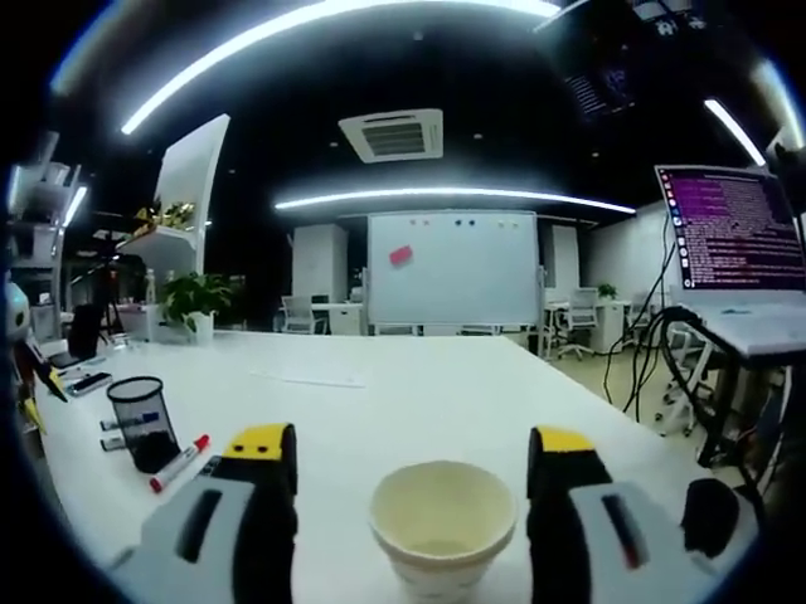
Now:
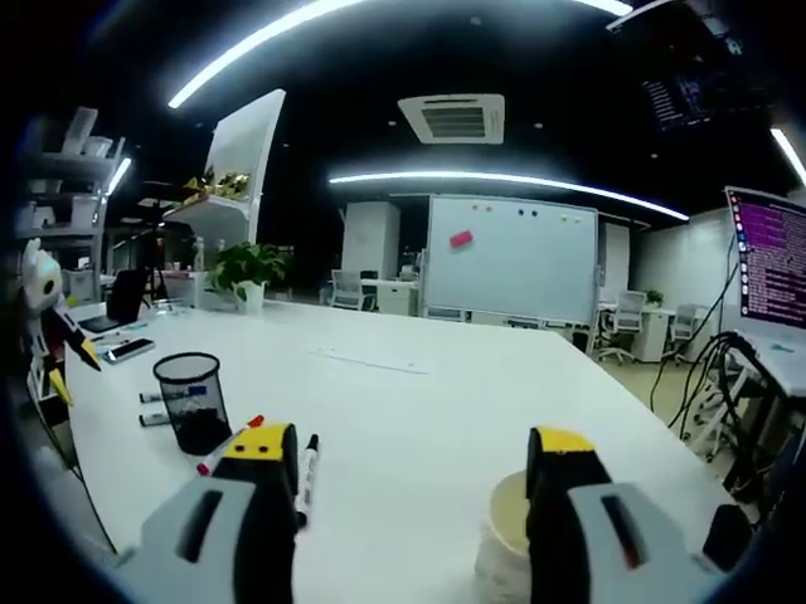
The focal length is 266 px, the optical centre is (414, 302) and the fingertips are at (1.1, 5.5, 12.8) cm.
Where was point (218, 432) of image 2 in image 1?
[169, 451]
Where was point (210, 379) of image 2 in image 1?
[155, 399]
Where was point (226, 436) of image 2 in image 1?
[175, 454]
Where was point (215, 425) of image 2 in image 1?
[167, 447]
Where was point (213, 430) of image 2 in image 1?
[164, 451]
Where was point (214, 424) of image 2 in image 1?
[166, 446]
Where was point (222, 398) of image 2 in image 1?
[169, 420]
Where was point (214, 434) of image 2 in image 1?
[165, 454]
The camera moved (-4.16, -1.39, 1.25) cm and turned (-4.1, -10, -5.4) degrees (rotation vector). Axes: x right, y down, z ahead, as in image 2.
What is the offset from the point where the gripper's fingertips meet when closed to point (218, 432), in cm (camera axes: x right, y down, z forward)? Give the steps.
Match in image 1: (169, 451)
Lens distortion: too large to triangulate
Depth by eye ≈ 21.0 cm
Right of the camera ≈ -22.0 cm
Down from the camera ≈ 14.5 cm
From the fingertips = (right, down, depth) - fingertips = (-22.0, 14.5, 21.0) - (1.1, 5.5, 12.8) = (-23.1, 9.0, 8.2) cm
Between the fingers? no
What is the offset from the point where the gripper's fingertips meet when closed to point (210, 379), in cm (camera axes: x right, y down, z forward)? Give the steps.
Match in image 1: (155, 399)
Lens distortion: too large to triangulate
Depth by eye ≈ 20.7 cm
Right of the camera ≈ -21.1 cm
Down from the camera ≈ 8.0 cm
From the fingertips = (right, down, depth) - fingertips = (-21.1, 8.0, 20.7) - (1.1, 5.5, 12.8) = (-22.2, 2.5, 7.9) cm
Between the fingers? no
